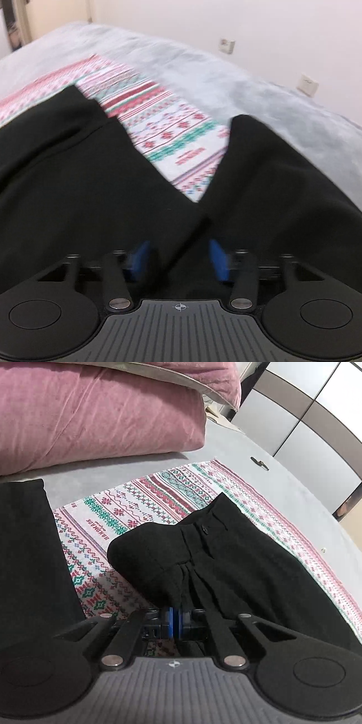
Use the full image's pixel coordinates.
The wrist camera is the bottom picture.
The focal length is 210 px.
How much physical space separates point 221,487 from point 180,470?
0.107 meters

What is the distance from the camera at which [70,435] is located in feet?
0.773

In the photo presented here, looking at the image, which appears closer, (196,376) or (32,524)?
(32,524)

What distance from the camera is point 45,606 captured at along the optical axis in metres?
0.147

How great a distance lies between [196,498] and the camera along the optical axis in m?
0.403

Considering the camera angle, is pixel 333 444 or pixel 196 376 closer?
pixel 196 376

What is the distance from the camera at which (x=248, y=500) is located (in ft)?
1.627

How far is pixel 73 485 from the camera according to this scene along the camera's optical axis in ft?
0.909

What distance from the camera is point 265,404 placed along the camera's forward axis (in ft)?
5.070

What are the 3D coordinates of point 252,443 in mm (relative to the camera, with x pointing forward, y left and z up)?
(1160, -460, 643)

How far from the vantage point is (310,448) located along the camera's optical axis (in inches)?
58.86

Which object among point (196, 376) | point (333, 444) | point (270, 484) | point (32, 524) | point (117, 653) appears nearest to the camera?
point (117, 653)

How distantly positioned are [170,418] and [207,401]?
3.885ft

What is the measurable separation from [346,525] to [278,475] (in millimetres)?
1734

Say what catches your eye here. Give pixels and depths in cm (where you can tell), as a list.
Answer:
- grey bedspread (306, 496)
- wardrobe (319, 412): 127.8 cm
- patterned cloth (130, 507): 30.4 cm

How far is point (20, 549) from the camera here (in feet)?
0.540

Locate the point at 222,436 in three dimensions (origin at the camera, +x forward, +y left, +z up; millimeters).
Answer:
(868, -199, 505)

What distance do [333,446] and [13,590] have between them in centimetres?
218.3
